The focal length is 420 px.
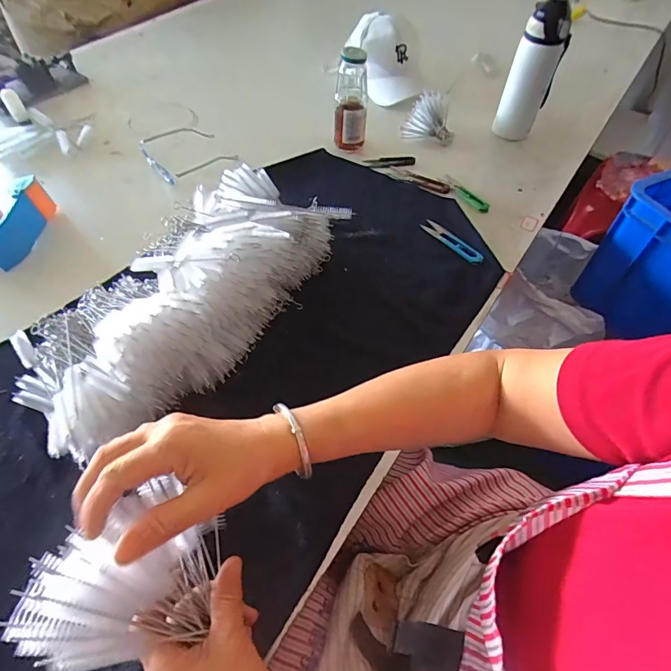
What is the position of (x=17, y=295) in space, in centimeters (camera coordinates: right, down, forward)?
(-46.2, -5.9, 61.6)

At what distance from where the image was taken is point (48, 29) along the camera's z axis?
1420 millimetres

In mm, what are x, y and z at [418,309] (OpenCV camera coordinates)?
(119, -37, 606)

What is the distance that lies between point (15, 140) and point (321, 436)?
94.6 cm

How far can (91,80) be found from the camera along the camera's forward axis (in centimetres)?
106.1

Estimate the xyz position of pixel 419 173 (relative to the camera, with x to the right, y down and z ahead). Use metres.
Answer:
(0.154, -0.296, 0.776)

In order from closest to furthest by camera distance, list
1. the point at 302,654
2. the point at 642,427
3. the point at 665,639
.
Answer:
1. the point at 665,639
2. the point at 642,427
3. the point at 302,654

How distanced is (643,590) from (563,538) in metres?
0.060

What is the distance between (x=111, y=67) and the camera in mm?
1098

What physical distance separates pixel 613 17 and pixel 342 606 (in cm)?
166.7

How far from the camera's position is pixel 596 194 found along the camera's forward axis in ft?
3.605

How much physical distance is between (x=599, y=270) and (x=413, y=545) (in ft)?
1.918

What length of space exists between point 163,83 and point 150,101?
6.3 cm

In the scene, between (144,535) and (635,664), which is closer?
(635,664)

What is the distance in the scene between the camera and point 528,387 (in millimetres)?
312

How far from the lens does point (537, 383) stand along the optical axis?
0.308m

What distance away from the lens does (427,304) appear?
0.617m

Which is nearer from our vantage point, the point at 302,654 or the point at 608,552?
the point at 608,552

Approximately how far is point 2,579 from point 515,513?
0.504 meters

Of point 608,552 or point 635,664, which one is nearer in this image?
point 635,664

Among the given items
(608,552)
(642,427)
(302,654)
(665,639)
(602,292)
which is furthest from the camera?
(602,292)

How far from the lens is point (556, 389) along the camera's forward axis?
29.7cm

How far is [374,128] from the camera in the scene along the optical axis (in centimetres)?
82.8
